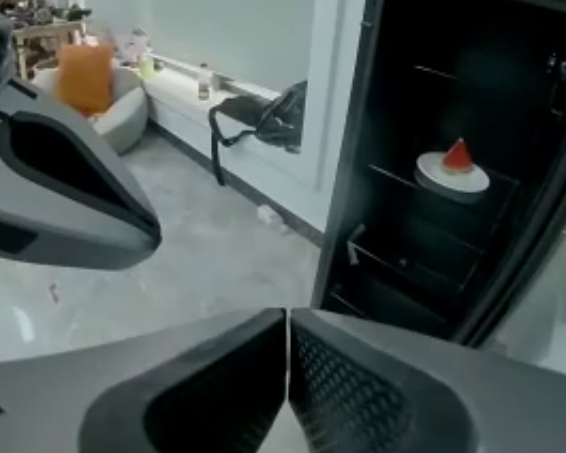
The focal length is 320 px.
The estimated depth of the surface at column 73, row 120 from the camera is 15.8 cm.
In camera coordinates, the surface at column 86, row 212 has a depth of 13.3 cm.
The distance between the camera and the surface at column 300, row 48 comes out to 118.9 cm.
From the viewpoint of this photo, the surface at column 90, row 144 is 15.9 cm away.
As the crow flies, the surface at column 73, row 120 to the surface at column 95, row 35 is 346.6 cm.
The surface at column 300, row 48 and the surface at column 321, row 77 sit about 30.0 cm from each other.
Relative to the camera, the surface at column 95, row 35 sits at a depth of 256.3 cm.
